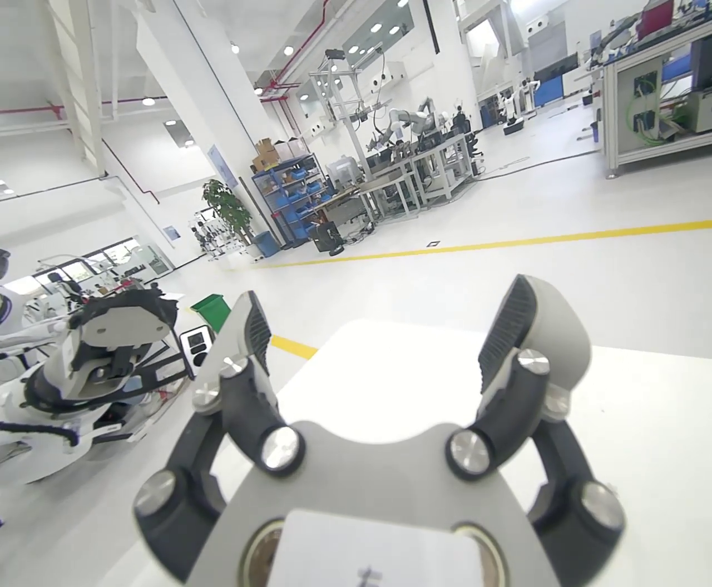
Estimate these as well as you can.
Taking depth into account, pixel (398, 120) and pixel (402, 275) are 2.25 metres apart.
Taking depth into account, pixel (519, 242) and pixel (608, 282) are 0.75 metres apart.
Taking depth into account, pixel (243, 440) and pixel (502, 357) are 0.08 metres apart.
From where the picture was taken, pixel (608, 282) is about 1.32 metres away.
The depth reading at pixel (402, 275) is 2.31 metres.
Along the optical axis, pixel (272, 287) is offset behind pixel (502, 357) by 3.33 metres.
